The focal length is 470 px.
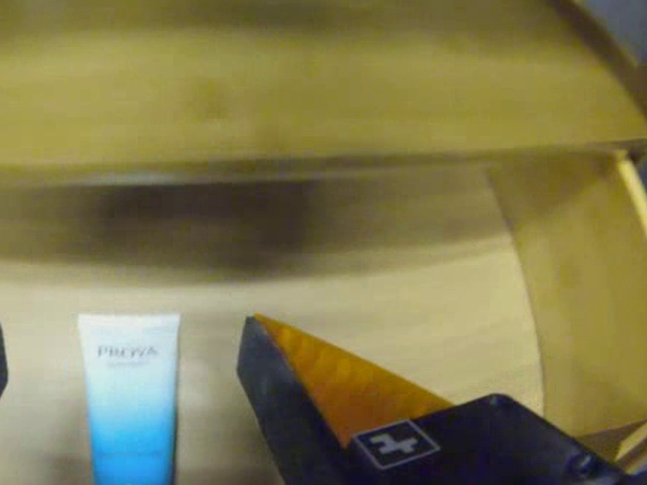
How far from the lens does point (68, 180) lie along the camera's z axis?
0.122m

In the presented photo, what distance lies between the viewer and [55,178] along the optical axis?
0.395 feet

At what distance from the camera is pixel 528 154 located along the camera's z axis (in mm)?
172

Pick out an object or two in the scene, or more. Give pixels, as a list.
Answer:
- blue-and-white tube [129,415]

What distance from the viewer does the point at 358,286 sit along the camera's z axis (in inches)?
9.82

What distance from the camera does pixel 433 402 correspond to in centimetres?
10.9

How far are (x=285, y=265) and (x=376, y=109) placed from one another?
11.5 centimetres

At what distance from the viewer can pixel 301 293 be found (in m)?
0.239

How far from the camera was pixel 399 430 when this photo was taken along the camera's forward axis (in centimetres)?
9.1

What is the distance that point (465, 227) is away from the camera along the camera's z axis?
285mm

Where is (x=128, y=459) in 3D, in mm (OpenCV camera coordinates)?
(-66, 107, 165)

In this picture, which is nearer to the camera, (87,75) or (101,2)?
(87,75)

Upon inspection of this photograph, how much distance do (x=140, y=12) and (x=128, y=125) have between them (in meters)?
0.069

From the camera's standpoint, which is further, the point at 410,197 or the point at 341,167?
the point at 410,197

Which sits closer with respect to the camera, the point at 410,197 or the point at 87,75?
the point at 87,75

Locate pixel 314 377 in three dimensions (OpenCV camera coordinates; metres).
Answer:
(0.001, 0.040, 0.121)

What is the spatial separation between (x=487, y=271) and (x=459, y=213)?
1.81 inches

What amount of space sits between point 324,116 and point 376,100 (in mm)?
23
